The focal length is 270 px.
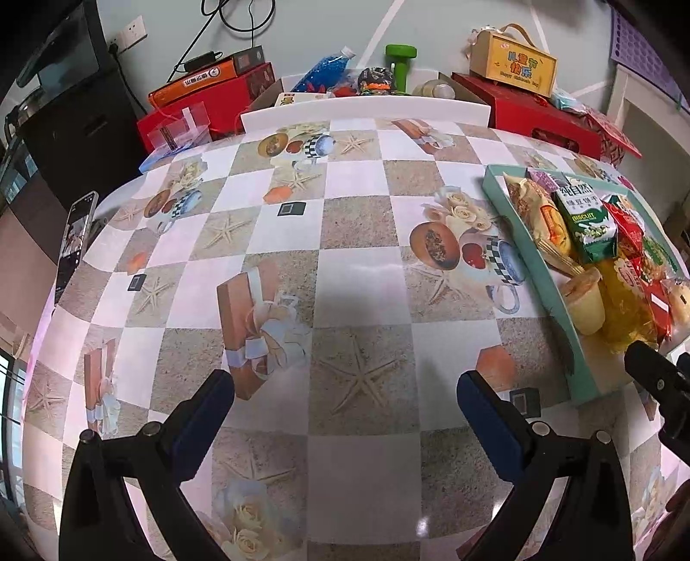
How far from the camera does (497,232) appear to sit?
0.656ft

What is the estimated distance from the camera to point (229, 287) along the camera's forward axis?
188 mm

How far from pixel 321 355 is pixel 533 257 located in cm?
17.0

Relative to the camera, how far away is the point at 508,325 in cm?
15.3

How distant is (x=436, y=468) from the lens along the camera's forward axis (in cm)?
11.4

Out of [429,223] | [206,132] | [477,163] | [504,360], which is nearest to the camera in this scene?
[504,360]

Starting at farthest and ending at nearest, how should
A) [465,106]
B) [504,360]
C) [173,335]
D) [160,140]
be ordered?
1. [160,140]
2. [465,106]
3. [173,335]
4. [504,360]

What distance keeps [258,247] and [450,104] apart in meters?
0.357

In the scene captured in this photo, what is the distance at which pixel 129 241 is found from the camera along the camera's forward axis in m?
0.240

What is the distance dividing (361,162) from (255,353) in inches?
8.72

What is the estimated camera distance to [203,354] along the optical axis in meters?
0.161

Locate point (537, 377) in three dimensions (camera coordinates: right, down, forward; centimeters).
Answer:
(12.5, 5.2, 13.2)

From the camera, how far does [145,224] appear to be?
25.3 cm

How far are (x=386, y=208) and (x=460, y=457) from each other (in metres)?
0.197

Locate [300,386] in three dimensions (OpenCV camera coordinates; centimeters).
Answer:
(-2.5, 5.2, 14.6)

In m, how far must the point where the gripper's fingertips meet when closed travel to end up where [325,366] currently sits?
0.024

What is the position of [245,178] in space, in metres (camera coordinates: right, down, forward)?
(-0.113, -0.136, 0.268)

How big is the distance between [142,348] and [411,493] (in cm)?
21.6

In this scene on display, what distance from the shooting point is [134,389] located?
0.149 metres

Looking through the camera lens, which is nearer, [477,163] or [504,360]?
[504,360]

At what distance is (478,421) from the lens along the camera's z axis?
83 mm

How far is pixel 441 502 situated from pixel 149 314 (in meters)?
0.252

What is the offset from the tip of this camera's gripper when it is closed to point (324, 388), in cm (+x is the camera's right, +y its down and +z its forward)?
(-1.1, 1.7, 1.4)

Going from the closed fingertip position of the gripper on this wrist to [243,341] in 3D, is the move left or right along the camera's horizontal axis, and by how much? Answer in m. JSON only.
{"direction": "left", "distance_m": 0.066}

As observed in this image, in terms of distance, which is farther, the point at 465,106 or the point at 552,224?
the point at 465,106

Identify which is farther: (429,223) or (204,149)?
(204,149)

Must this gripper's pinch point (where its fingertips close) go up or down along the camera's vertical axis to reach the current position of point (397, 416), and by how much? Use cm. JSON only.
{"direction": "down", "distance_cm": 3.1}
